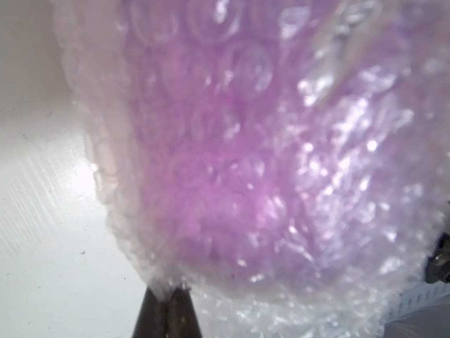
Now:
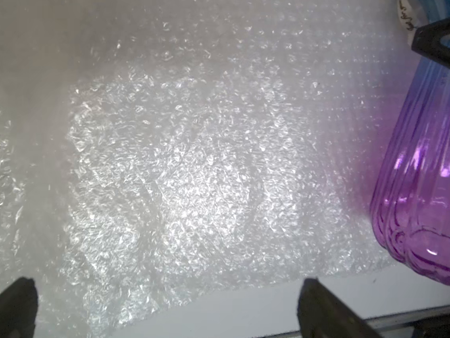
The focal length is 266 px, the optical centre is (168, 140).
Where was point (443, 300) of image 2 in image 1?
out of view
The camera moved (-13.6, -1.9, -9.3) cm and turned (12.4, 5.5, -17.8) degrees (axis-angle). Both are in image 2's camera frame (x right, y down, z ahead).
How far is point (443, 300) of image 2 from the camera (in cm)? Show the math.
In image 1: out of view, so can't triangulate
Depth ≈ 33.7 cm
